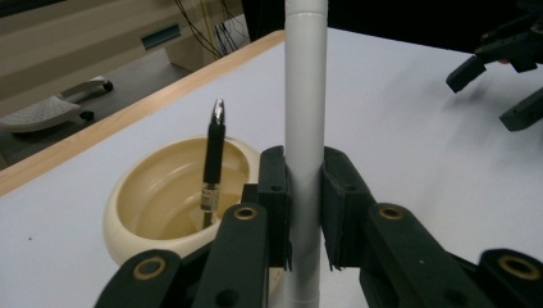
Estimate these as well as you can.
<question>Depth reading at the surface at (42, 249)? Use a full sentence.</question>
<answer>The picture puts the surface at (42, 249) at a depth of 25.7 cm.</answer>
<question>What's the depth of the surface at (346, 277) in this frame? Use a full sentence.</question>
<answer>The camera is separated from the surface at (346, 277) by 20.8 cm.</answer>
<question>distance from camera to the surface at (44, 231)? Use a full sentence.</question>
<answer>From the lens, the surface at (44, 231) is about 27.2 cm away.</answer>
<question>Of the surface at (274, 128) and the surface at (59, 54), which sits deeper in the scene? Use a full sentence.</question>
<answer>In this photo, of the surface at (274, 128) and the surface at (59, 54), the more distant one is the surface at (59, 54).</answer>
<question>How far does the surface at (44, 231) sit from the surface at (206, 40)? Use a full sentence.</question>
<answer>The segment joining the surface at (206, 40) and the surface at (44, 231) has a length of 154.6 cm.</answer>
